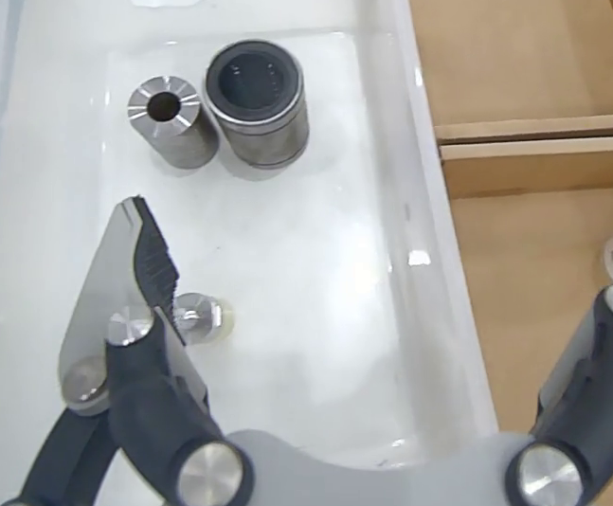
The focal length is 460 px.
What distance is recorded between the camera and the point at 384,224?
0.948 feet

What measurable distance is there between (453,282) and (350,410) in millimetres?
124

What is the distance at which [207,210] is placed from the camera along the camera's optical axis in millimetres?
298

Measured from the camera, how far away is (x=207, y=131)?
276mm

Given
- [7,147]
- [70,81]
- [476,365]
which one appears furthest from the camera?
[70,81]

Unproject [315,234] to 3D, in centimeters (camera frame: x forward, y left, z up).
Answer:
(29.1, -0.4, 1.2)

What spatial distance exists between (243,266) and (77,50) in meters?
0.181

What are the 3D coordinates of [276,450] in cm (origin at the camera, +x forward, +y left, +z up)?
(6.9, 0.4, -2.7)

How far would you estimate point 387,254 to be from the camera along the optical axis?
0.286 meters

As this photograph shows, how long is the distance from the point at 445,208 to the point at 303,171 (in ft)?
0.424

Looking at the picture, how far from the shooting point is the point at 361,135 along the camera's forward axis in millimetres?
298

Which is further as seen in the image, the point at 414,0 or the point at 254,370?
the point at 414,0

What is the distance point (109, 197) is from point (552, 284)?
0.925 feet

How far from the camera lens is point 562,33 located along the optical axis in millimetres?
298

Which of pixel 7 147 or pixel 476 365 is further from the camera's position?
pixel 7 147

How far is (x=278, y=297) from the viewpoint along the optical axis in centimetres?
28.8

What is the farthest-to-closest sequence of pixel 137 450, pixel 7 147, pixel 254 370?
pixel 254 370
pixel 7 147
pixel 137 450

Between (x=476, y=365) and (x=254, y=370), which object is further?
(x=254, y=370)

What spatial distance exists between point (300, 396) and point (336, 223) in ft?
0.333

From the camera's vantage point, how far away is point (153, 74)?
314 mm

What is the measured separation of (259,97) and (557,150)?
0.165m

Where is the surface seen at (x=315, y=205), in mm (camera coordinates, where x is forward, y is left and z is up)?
(294, -3, 30)

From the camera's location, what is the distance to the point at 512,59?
0.976 ft
